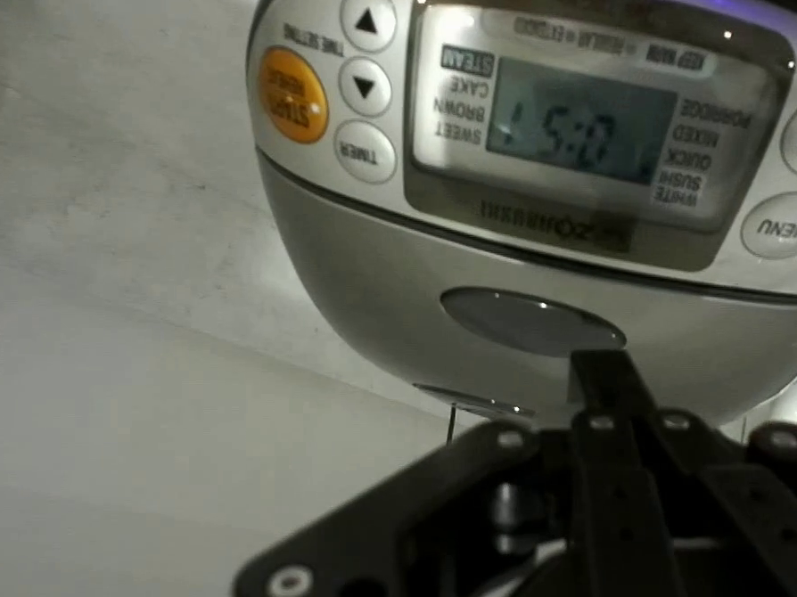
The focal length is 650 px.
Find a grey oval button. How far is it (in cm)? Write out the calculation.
Location: (518, 319)
Edges: (439, 301), (623, 347)
Size in the image = sqrt((623 - 439)^2 + (347 - 301)^2) = 190 px
Actual size ≈ 6.0 cm
Depth = focal length * actual size / size in the image = 650 * 6.0 / 190 = 20.5 cm
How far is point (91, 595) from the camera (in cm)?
61.1
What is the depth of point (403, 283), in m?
0.209
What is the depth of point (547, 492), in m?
0.123
